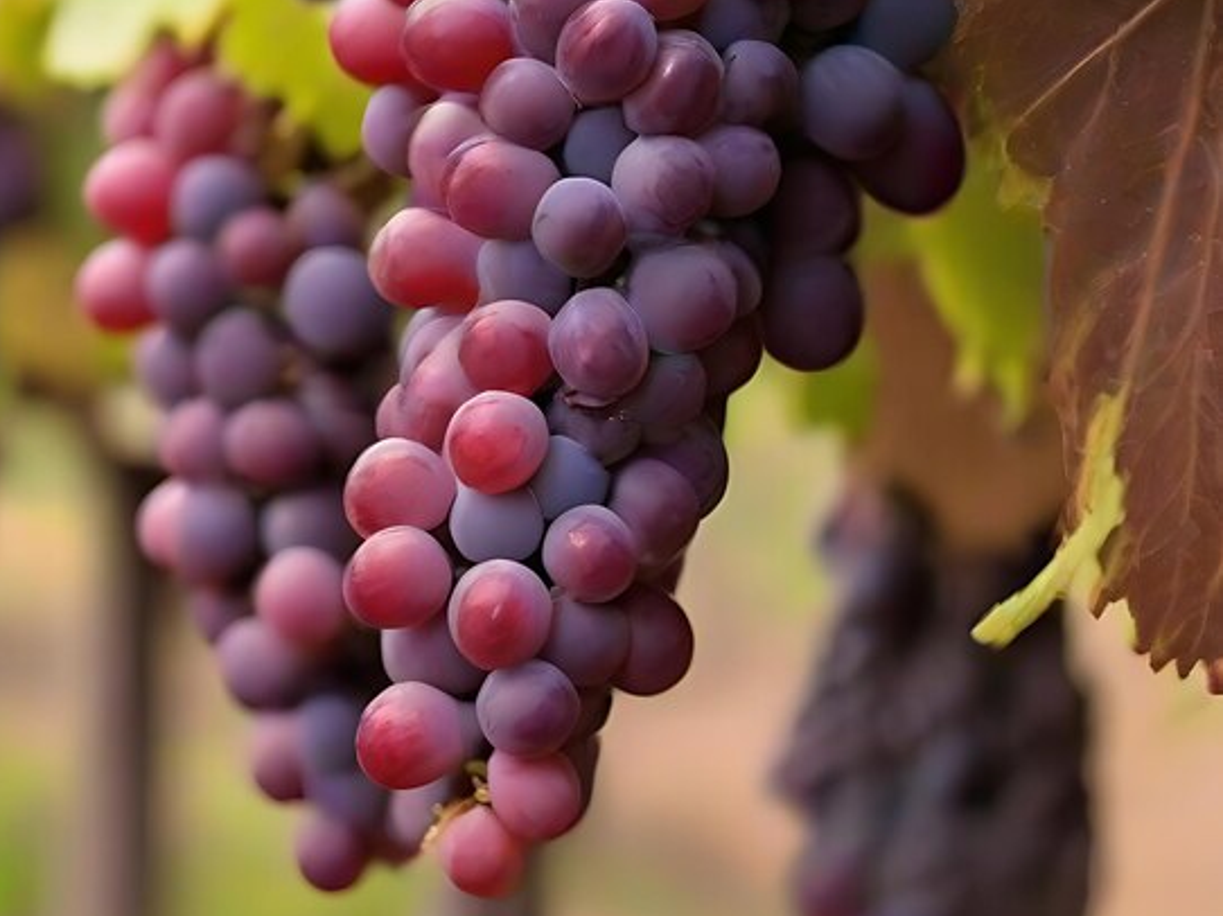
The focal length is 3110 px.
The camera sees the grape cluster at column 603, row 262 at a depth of 44.6 cm.
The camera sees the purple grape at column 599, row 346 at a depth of 43.7 cm.
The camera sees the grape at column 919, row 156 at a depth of 47.4 cm.
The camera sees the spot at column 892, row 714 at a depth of 71.6 cm.
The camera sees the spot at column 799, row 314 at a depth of 46.9 cm.
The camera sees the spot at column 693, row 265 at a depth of 44.3 cm.
